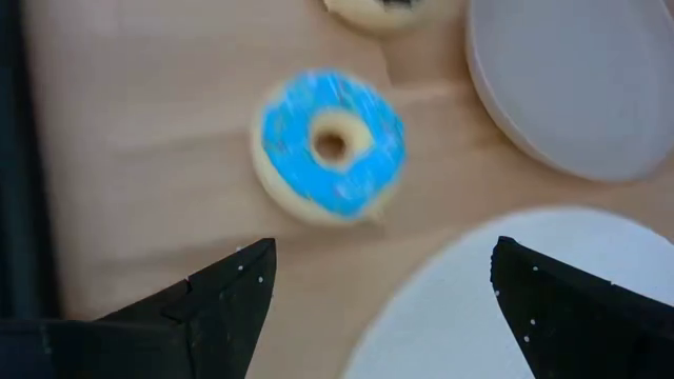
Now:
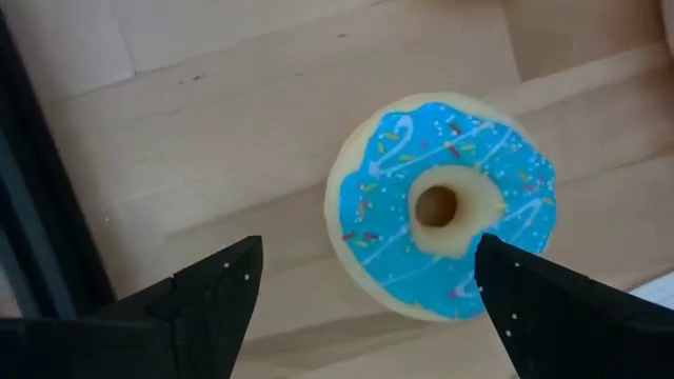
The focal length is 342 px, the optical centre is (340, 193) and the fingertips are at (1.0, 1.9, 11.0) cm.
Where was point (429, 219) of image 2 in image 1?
[326, 155]
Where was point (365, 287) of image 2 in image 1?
[273, 185]
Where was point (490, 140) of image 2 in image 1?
[365, 99]
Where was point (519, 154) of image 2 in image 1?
[381, 111]
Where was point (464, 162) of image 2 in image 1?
[348, 108]
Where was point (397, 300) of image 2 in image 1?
[296, 195]
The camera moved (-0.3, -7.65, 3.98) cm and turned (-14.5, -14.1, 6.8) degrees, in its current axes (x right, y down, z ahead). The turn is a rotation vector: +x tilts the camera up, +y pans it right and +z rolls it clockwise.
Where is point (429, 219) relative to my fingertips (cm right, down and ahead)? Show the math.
Same point in image 1: (326, 155)
Lens distortion: small
Corrected for the turn = (326, 155) rotated by (14.5, 14.1, -6.8) degrees = (403, 58)
Shift in y = 58 − 219 = -161 px
Pixels from centre = 58 − 193 = -135 px
Depth = (focal length × move down − pixels from centre × move ahead) ÷ shift = (342 × (-7.65) − (-135) × 3.98) ÷ (-161) = (-2616.3 − (-537.3)) ÷ (-161) = -2079 ÷ (-161) = 12.9 cm
Right of the camera = (x − centre x) × depth ÷ focal length = (429 − 340) × 12.9 ÷ 342 = 3.4 cm
Down from the camera = (y − centre y) × depth ÷ focal length = (219 − 193) × 12.9 ÷ 342 = 1.0 cm
Offset = (right, down, depth) − fingertips = (3.4, 1.0, 12.9) − (1.0, 1.9, 11.0) = (2.4, -0.9, 1.9) cm
Between the fingers? no
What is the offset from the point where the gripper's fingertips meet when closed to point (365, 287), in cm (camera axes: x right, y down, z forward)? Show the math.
Same point in image 1: (273, 185)
Lens distortion: small
Corrected for the turn = (273, 185) rotated by (14.5, 14.1, -6.8) degrees = (352, 100)
Shift in y = 100 − 287 = -187 px
Pixels from centre = 100 − 193 = -93 px
Depth = (focal length × move down − pixels from centre × move ahead) ÷ shift = (342 × (-7.65) − (-93) × 3.98) ÷ (-187) = (-2616.3 − (-370.14)) ÷ (-187) = -2246.16 ÷ (-187) = 12.0 cm
Right of the camera = (x − centre x) × depth ÷ focal length = (365 − 340) × 12.0 ÷ 342 = 0.9 cm
Down from the camera = (y − centre y) × depth ÷ focal length = (287 − 193) × 12.0 ÷ 342 = 3.3 cm
Offset = (right, down, depth) − fingertips = (0.9, 3.3, 12.0) − (1.0, 1.9, 11.0) = (-0.1, 1.4, 1.0) cm
Between the fingers? maybe
